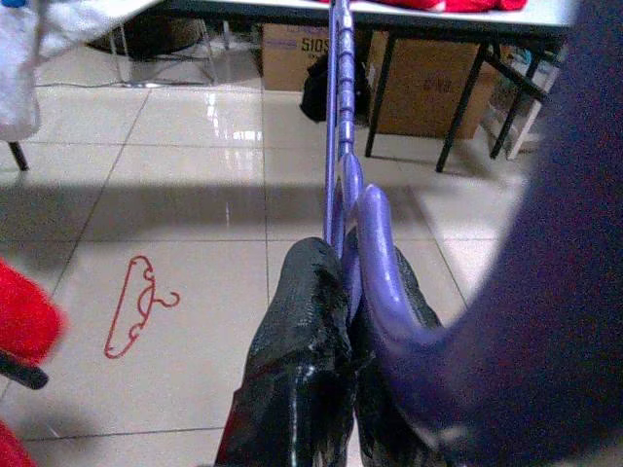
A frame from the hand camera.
How much distance separates the camera from point (574, 104)?
Answer: 4.8 cm
How much distance separates the camera from point (353, 341)?
Answer: 7.3 cm
How much distance separates the camera from point (547, 196)?
Answer: 4.8 cm
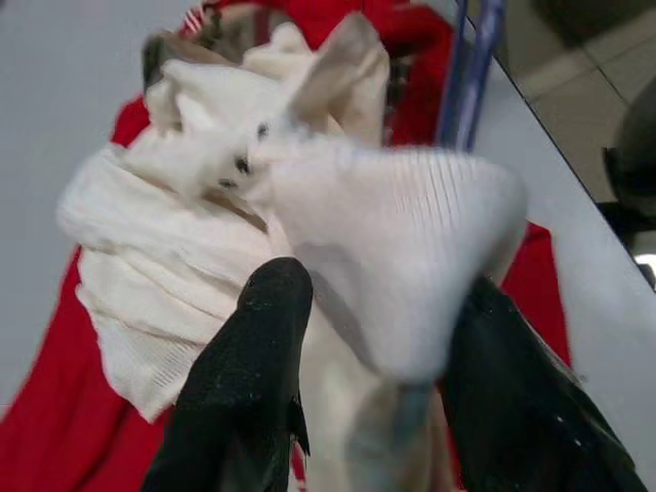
How much distance separates the camera from the white garment seen at (399, 235)?
Answer: 7.6 cm
How much distance separates the camera from point (480, 237)?
Answer: 7.3 cm
How much distance separates the camera from point (181, 92)?
Answer: 30.5 cm
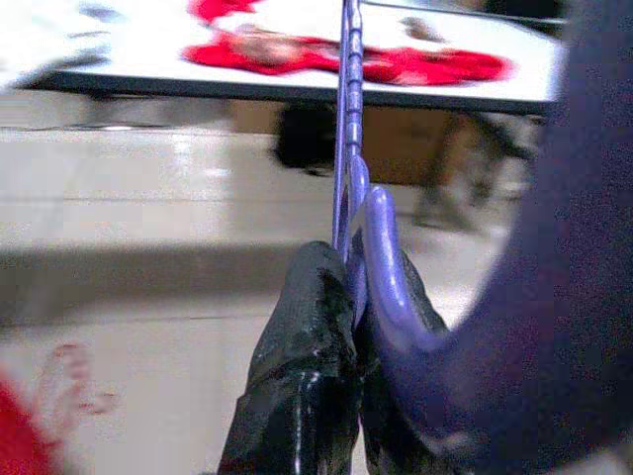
How much distance separates the camera from point (577, 381)?
Answer: 4.9 cm
How much distance separates the camera from point (558, 201)?
Answer: 5.3 cm
How much distance separates the camera from point (210, 25)?
Answer: 65.0 cm
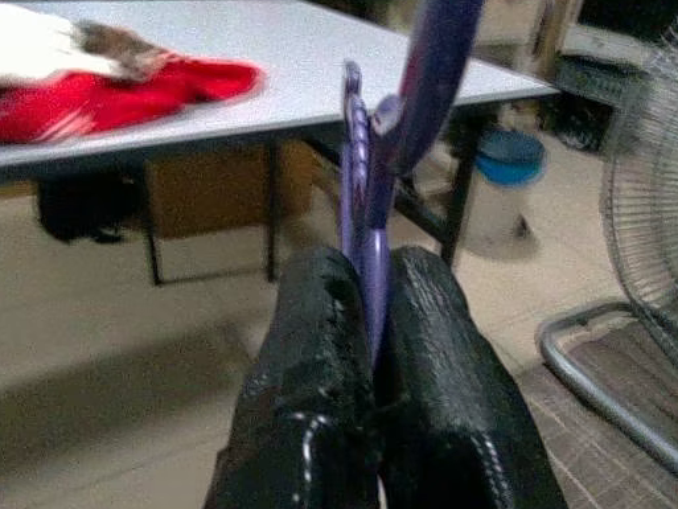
How much distance separates the camera from point (342, 336)?
Answer: 6.7 cm
How much distance separates the camera from point (383, 202)?
Answer: 7.5 cm
How much distance separates the camera from point (461, 57)?
Answer: 5.3 cm
